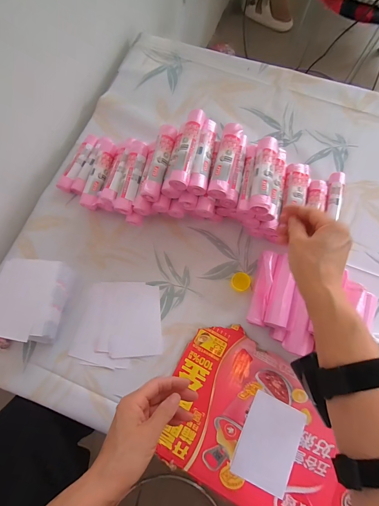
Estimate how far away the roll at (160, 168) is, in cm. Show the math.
Edge pixels: (169, 125), (147, 200)
Actual size ≈ 12.0 cm
Size in the image = √((169 − 147)² + (200 − 125)²) = 78 px
Focal length ≈ 270 px
Depth = focal length × actual size ÷ size in the image = 270 × 12.0 ÷ 78 = 41.5 cm
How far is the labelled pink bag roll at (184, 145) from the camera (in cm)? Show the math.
Edge pixels: (197, 109), (176, 190)
Actual size ≈ 12.0 cm
Size in the image = √((197 − 176)² + (190 − 109)²) = 84 px
Depth = focal length × actual size ÷ size in the image = 270 × 12.0 ÷ 84 = 38.6 cm
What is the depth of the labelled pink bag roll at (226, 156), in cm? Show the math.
Edge pixels: (234, 123), (215, 199)
Actual size ≈ 11.7 cm
Size in the image = √((234 − 215)² + (199 − 123)²) = 78 px
Depth = focal length × actual size ÷ size in the image = 270 × 11.7 ÷ 78 = 40.5 cm
